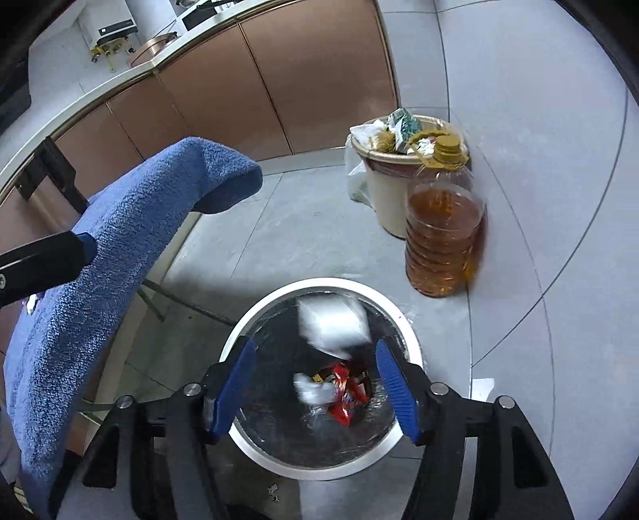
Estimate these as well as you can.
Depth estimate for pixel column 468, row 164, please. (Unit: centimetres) 43.2 cm
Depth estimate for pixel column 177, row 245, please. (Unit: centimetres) 94.1 cm
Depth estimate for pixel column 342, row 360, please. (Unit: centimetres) 40.3 cm
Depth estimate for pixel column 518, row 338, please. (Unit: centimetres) 23.4 cm
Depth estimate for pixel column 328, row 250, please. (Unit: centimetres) 71.2 cm
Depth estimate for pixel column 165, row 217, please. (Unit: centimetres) 24.6 cm
